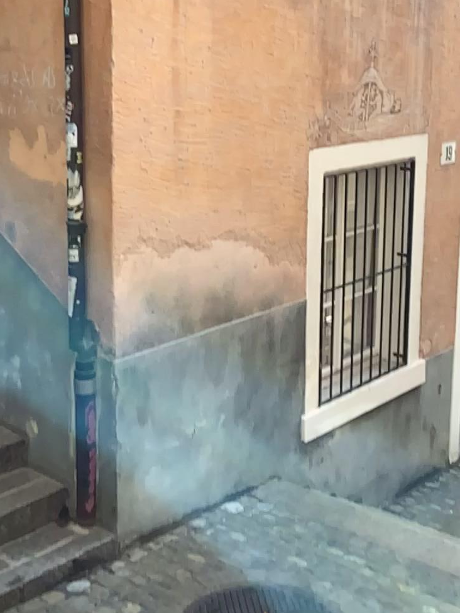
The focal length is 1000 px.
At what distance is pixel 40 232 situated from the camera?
482 centimetres

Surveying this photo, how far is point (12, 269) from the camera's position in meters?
4.98

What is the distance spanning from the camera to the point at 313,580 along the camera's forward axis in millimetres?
4724

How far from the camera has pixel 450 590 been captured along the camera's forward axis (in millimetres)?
4664

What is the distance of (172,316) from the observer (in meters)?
4.98

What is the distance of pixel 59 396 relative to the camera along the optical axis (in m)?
5.01

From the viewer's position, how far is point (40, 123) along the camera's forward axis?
4.65 metres

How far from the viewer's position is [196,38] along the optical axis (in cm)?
469

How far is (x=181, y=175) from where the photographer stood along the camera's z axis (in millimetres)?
4813
